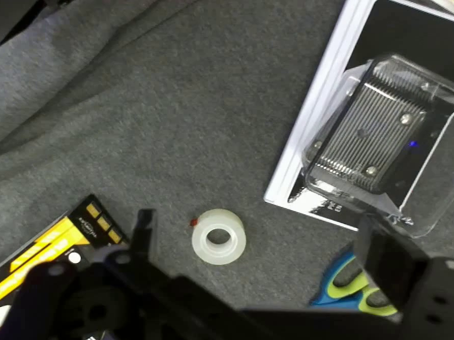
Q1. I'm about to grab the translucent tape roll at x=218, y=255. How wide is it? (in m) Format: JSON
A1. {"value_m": 0.06}

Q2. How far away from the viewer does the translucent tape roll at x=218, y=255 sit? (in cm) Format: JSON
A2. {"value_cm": 38}

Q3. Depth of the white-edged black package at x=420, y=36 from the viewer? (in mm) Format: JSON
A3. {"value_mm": 310}

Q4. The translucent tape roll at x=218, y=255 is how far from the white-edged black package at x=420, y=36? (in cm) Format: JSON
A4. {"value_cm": 26}

